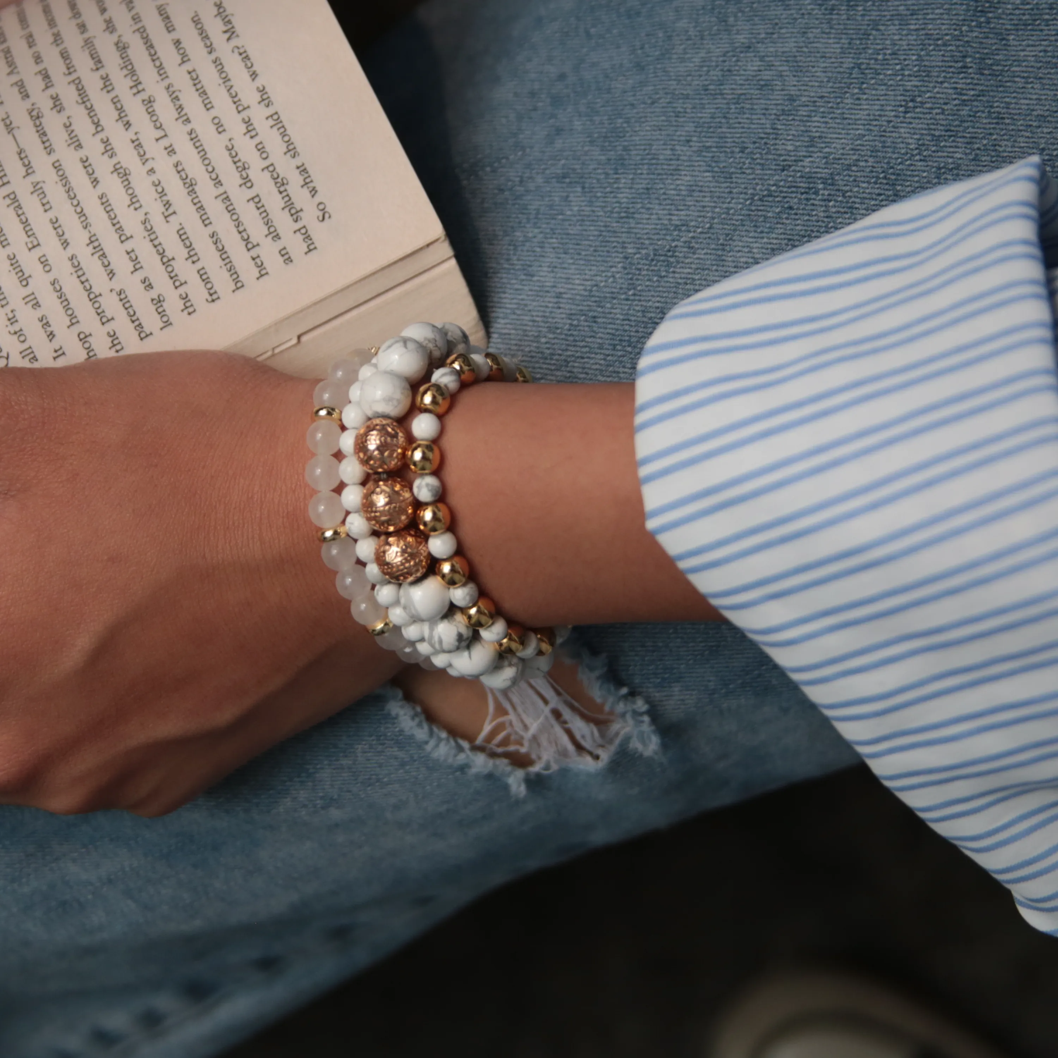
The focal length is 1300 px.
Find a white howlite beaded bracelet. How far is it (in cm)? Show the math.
Pixel: (414, 516)
Opposite edges: (372, 351), (455, 675)
Size in the image = √((455 - 372)² + (675 - 351)²) = 334 px
Physical size ≈ 7.5 cm
Depth = focal length · physical size / size in the image = 1300 · 7.5 / 334 = 29.2 cm
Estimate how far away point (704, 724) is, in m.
0.362
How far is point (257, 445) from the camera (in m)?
0.310
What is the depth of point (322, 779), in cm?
35.3
